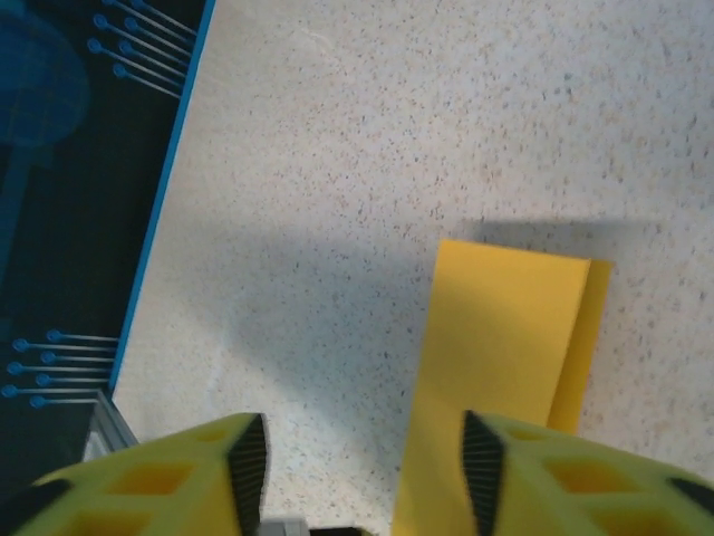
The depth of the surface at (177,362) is 54.9 cm.
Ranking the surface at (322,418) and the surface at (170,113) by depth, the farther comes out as the surface at (170,113).
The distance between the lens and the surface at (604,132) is 23.0 cm.
